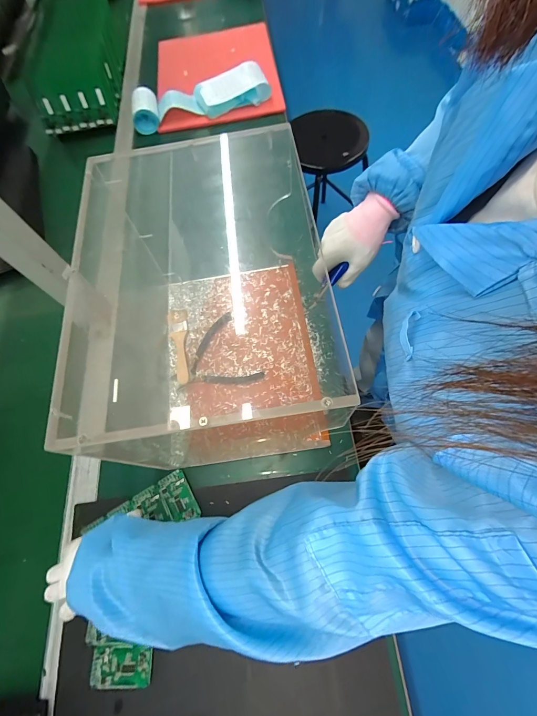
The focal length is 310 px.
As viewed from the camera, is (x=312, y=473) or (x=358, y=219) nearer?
(x=358, y=219)

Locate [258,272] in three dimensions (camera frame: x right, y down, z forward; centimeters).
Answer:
(-1.9, -16.5, 60.8)

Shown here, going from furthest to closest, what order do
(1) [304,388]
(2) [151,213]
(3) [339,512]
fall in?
(2) [151,213] > (1) [304,388] > (3) [339,512]

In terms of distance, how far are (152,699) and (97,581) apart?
21.3cm

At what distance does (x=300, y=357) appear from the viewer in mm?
530

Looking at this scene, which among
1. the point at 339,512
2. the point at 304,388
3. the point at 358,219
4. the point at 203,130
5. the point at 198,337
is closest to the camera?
the point at 339,512

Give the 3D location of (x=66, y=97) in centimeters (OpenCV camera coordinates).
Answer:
(-53.2, -68.5, 82.7)

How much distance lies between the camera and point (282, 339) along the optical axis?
54.6 cm

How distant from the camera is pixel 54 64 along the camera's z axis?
2.768ft

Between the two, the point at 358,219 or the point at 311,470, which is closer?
the point at 358,219

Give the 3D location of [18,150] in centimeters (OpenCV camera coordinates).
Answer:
(-70.5, -58.6, 88.7)

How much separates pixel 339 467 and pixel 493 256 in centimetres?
35.7

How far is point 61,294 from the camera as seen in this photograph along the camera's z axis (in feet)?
1.613

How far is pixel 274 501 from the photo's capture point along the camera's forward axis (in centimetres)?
27.8

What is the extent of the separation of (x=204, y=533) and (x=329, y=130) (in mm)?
1355

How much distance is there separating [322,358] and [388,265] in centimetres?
23.2

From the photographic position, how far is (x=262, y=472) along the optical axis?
469 millimetres

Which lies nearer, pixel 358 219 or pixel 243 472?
pixel 358 219

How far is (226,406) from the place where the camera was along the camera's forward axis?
507 mm

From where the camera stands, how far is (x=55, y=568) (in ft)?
1.271

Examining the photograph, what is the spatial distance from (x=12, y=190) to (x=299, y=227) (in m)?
0.849

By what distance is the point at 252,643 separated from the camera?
0.219 meters

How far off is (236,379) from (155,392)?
13.6 cm
